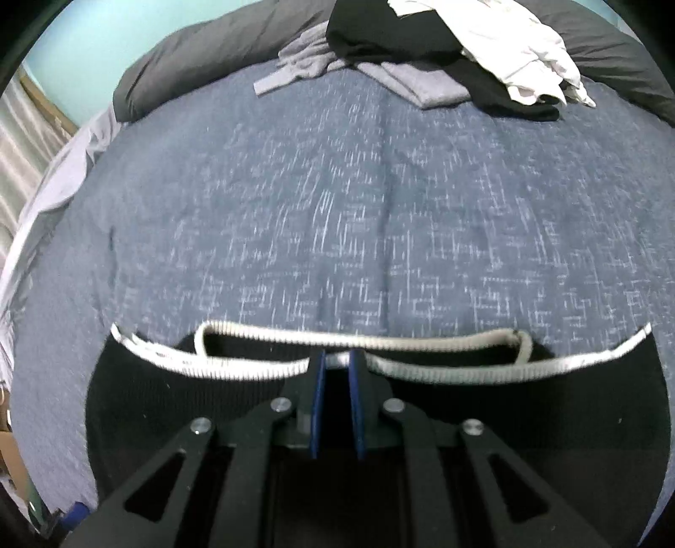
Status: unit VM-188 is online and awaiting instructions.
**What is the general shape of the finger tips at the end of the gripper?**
The finger tips are narrow, straight and elongated.

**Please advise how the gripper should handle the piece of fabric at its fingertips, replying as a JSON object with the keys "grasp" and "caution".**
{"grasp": "Pinch the fabric gently at its edge between the fingertips.", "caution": "Lift slowly so that the knit is not stretched or snagged."}

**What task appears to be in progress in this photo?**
The gripper appears to be handling a garment on a bed, possibly in order to fold or arrange it.

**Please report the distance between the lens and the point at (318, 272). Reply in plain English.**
154 millimetres or so.

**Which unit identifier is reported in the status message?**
The status message reports the unit identifier VM-188.

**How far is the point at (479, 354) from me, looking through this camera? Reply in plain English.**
I'd say 110 millimetres.

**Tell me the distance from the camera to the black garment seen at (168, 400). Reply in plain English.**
Looks like 118 millimetres.

